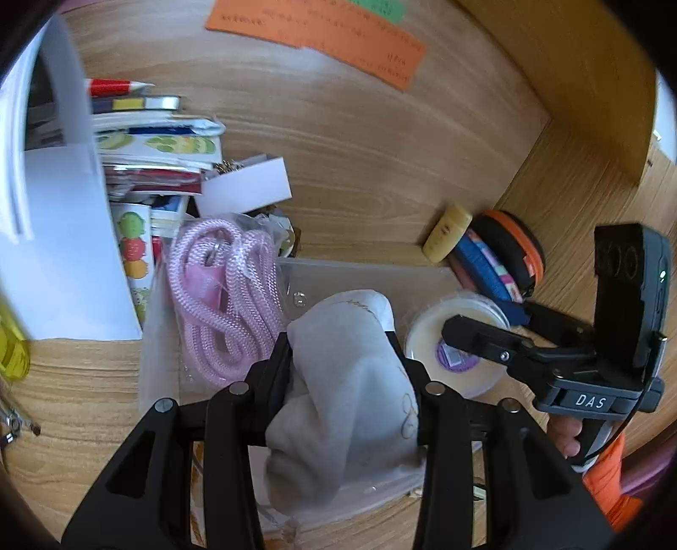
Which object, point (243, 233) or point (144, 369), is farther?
point (243, 233)

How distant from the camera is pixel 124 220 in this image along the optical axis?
0.11m

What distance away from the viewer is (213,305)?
139 millimetres

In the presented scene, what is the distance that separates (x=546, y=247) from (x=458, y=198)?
0.620ft

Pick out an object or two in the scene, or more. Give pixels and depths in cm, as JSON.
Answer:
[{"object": "white pouch", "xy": [347, 371], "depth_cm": 7.7}]

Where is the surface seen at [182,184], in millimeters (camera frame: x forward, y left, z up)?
(121, 88, 50)

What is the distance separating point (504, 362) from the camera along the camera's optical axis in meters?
0.11

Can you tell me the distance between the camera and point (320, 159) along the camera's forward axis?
255mm

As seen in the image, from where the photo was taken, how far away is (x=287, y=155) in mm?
237

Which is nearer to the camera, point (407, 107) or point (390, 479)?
point (390, 479)

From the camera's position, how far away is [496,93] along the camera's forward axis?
0.24 metres

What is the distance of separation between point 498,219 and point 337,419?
1.437ft

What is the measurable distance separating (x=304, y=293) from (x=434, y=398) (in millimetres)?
140

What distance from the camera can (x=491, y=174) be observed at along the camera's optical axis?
0.37 meters

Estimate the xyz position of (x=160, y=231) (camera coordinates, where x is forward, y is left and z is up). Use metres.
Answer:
(0.129, 0.107, 0.025)

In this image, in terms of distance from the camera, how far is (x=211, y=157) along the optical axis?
0.397 ft

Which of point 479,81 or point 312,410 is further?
point 479,81

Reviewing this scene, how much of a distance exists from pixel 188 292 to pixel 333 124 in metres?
0.20
